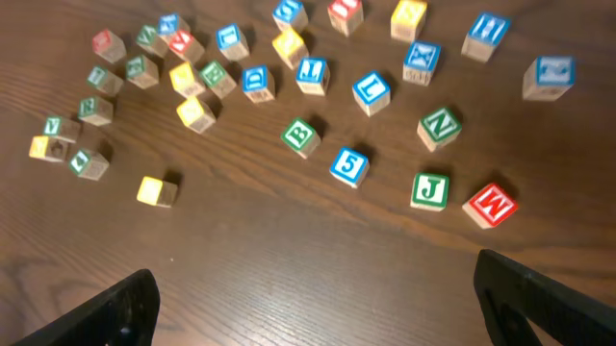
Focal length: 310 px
The yellow-faced cube located at (290, 46) has a width of 1.5 inches.
A gripper closing on the blue-topped cube located at (351, 164) needs an opening of about 1.3 inches.
Of the yellow-faced cube located at (290, 46) and the green-framed cube located at (439, 128), the camera is farther from the yellow-faced cube.
